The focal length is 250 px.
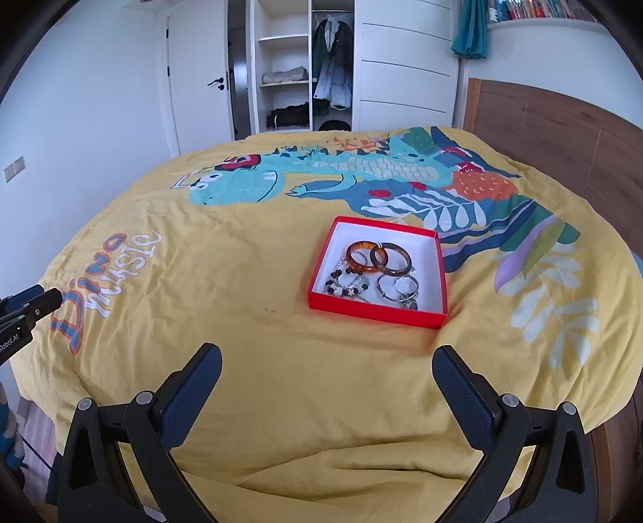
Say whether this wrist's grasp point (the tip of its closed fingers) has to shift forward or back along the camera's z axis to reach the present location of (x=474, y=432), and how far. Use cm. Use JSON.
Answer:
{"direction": "back", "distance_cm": 6.9}

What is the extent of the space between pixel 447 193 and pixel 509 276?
364 mm

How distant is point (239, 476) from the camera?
192 mm

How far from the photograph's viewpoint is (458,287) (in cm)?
37.9

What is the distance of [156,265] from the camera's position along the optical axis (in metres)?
0.44

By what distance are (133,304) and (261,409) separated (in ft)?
1.04

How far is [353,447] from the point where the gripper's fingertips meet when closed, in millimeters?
186

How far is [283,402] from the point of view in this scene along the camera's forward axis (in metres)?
0.26

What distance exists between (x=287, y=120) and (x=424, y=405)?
1.90 metres

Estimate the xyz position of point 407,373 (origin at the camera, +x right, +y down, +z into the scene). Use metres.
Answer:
(0.097, 0.119, 0.271)

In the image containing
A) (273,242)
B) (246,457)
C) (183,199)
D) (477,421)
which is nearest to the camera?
(477,421)

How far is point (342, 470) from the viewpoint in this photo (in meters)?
0.20

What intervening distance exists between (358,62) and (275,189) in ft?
4.19

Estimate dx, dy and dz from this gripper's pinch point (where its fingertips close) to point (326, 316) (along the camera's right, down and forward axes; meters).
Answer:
(-0.002, 0.024, 0.229)

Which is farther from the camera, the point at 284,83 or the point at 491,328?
the point at 284,83

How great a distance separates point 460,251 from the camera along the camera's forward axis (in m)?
0.46

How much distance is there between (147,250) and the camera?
0.48 meters

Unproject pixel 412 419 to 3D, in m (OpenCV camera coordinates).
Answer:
(0.099, 0.168, 0.240)

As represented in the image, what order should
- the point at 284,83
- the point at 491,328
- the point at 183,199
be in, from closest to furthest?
the point at 491,328 < the point at 183,199 < the point at 284,83

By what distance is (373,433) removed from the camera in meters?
0.23

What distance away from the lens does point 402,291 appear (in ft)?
1.29

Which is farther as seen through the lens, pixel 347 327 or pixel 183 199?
pixel 183 199

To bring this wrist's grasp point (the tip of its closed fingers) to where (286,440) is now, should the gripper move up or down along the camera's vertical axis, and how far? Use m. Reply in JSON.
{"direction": "down", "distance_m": 0.149}

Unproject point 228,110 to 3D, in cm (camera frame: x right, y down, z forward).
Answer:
(-79.9, -132.4, 156.1)

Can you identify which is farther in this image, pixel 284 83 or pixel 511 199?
pixel 284 83

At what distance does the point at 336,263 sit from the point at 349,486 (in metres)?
0.35

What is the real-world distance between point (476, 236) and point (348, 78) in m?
1.47
